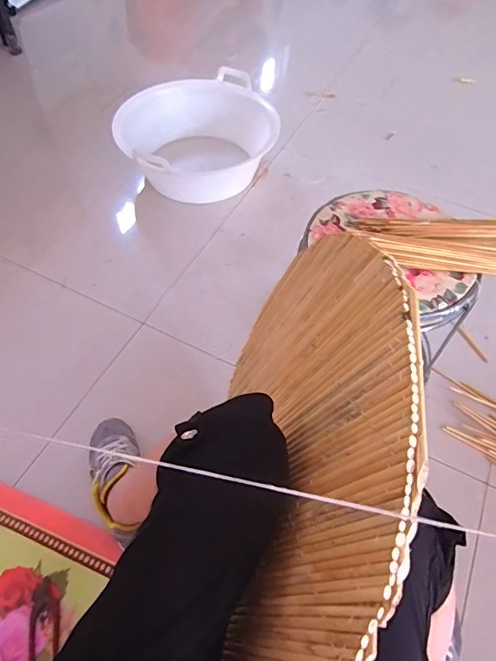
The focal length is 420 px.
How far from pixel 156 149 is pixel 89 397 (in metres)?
0.844

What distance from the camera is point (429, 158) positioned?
138.5 centimetres

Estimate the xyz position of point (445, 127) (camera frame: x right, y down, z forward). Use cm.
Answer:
(69.4, -71.3, 146.5)

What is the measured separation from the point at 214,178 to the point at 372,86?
0.850 m

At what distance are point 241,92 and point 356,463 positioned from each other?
1.327 metres

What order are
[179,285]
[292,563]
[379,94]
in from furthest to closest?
[379,94] > [179,285] > [292,563]

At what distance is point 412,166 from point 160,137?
819 millimetres

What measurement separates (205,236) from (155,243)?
135 mm

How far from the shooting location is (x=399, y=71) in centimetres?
164.3

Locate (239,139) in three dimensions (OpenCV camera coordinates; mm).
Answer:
(-29, -644, 1408)

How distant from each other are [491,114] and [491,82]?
0.261 metres

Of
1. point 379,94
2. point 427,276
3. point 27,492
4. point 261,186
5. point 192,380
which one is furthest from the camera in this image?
point 379,94

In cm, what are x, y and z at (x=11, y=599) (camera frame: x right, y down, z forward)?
(-38.7, 44.0, 68.3)

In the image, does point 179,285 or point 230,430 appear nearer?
point 230,430

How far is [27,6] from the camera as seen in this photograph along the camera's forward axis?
212.5cm

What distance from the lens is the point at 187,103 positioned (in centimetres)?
132.5

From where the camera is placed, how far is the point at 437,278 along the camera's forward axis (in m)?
0.649

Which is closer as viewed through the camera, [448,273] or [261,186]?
[448,273]

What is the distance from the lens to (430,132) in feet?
4.760

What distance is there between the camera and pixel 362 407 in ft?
1.230

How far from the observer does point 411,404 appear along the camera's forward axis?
0.318 meters

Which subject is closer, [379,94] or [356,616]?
[356,616]

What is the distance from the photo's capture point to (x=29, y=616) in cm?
67.3
